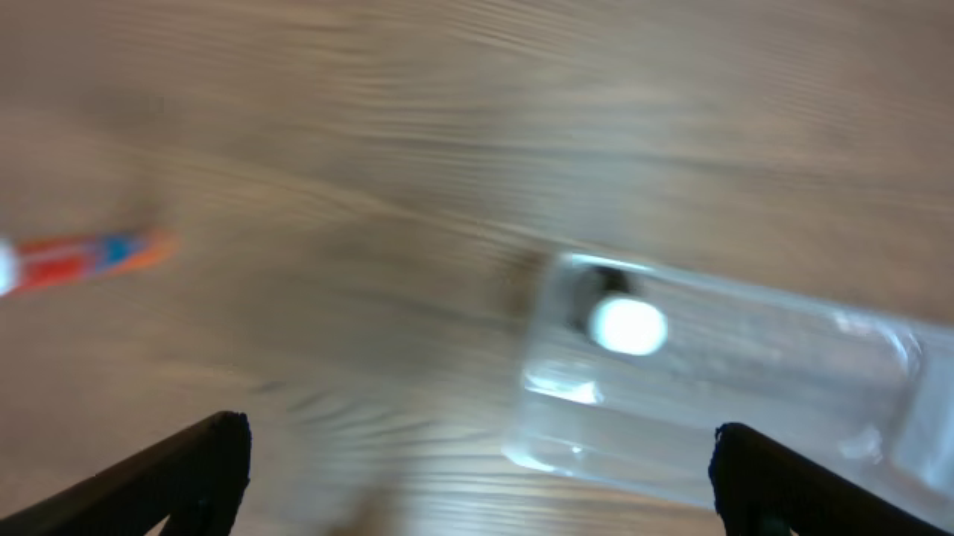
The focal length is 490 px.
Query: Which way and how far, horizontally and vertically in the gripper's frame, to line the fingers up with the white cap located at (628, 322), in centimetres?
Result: 7.9 cm right, then 6.5 cm down.
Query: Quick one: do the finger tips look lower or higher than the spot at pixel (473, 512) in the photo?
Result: Higher.
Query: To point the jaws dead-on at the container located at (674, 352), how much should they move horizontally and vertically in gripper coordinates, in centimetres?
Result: 15.1 cm right, then 14.9 cm down.
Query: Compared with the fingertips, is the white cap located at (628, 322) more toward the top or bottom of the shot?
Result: Top.
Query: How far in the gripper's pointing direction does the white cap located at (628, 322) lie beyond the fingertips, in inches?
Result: 5.7 in.
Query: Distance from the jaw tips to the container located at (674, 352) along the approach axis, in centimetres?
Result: Approximately 23.5 cm.
